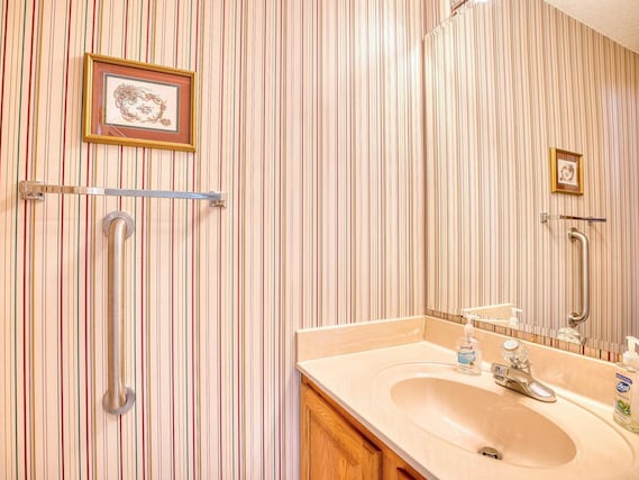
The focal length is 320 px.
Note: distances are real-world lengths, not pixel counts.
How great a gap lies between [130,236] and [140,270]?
0.09m

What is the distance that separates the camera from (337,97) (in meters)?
1.10

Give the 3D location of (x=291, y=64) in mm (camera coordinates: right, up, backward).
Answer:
(-94, 573, -1030)

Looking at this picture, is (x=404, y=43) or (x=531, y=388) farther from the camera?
(x=404, y=43)

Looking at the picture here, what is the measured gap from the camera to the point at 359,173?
1130 mm

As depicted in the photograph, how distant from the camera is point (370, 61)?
1.16m

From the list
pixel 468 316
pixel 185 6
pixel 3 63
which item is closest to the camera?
pixel 3 63

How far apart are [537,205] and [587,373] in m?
0.46

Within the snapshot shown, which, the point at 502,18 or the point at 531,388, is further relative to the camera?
the point at 502,18

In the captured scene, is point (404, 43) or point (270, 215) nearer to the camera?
point (270, 215)

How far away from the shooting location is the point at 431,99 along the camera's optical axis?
1255 mm

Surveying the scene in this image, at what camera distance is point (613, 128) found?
31.2 inches

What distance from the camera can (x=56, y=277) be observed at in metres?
0.75

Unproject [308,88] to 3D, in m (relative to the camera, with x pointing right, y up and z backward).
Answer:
(-0.04, 0.50, -1.05)

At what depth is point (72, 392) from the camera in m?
0.77

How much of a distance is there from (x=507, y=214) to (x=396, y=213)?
0.35m

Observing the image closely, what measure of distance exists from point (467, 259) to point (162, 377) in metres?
1.05

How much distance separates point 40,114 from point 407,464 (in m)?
1.13

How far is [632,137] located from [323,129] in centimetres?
79

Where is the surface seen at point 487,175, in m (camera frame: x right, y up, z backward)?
(0.56, 0.22, -1.09)

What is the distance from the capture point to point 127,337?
2.68 ft

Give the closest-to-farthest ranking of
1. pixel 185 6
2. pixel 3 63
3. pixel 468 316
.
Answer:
pixel 3 63, pixel 185 6, pixel 468 316

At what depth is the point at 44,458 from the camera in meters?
0.74
